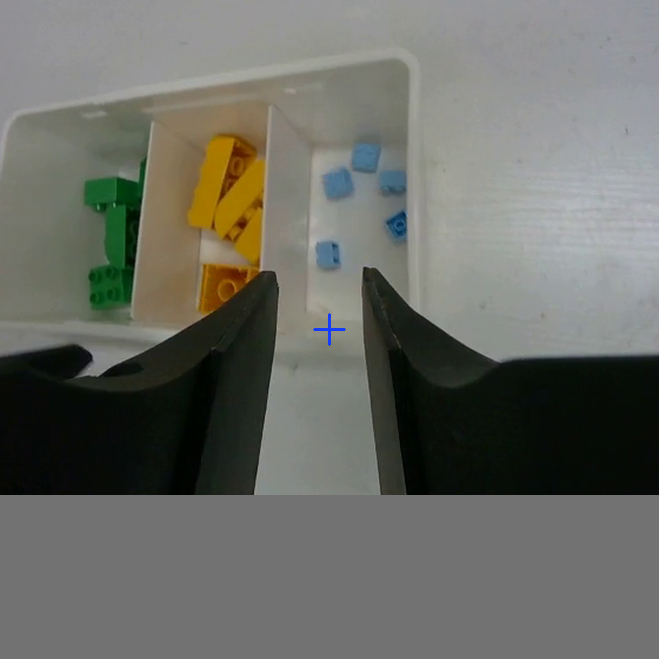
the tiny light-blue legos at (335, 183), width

2.0 centimetres.

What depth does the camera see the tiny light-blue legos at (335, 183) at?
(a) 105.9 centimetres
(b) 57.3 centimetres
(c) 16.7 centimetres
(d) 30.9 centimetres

d

